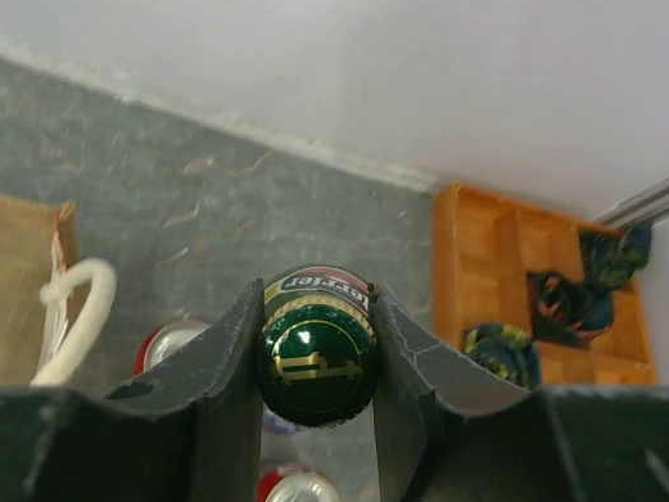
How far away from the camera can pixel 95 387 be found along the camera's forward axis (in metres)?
0.407

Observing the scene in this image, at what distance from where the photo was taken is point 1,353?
38.9 centimetres

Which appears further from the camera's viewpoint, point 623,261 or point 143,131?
point 623,261

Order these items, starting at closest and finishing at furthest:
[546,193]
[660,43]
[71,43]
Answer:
[660,43], [71,43], [546,193]

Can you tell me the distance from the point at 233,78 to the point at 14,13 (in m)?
0.206

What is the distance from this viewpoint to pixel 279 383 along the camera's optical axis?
79 millimetres

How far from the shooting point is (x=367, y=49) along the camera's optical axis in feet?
1.479

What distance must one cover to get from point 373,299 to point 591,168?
0.538 metres

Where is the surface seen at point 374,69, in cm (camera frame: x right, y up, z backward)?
(3.8, 17.1, -47.1)

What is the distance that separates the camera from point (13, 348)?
0.393 metres

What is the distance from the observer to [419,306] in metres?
0.549

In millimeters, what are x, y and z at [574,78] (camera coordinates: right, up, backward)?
(223, 160, -463)

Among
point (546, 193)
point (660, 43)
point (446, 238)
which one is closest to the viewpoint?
point (660, 43)

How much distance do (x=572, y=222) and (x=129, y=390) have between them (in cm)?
63.8

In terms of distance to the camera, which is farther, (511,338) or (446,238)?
(446,238)

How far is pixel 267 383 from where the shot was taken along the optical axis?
7.9 centimetres

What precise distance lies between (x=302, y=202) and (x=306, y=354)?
1.510 ft

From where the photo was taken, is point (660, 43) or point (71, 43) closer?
point (660, 43)

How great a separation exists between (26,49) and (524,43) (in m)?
0.470

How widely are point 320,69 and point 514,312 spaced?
329 mm

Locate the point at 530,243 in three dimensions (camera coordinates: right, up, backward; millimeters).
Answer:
(246, 10, -631)

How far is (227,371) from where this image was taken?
8.2 centimetres

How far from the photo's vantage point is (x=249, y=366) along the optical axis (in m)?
0.086
